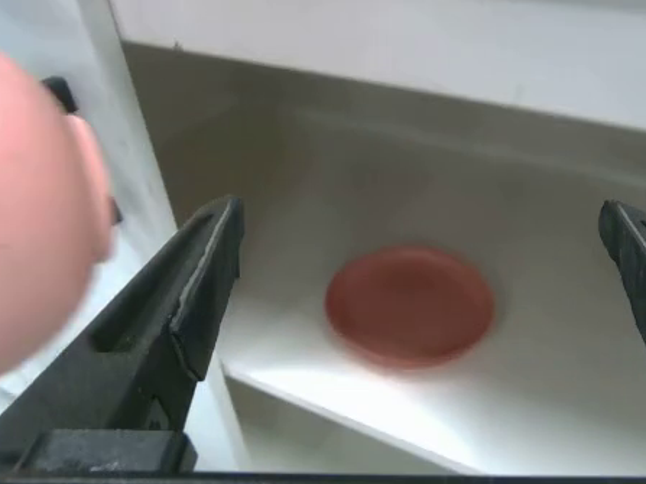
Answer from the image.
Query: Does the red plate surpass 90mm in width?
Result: Yes
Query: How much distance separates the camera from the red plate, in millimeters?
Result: About 475mm
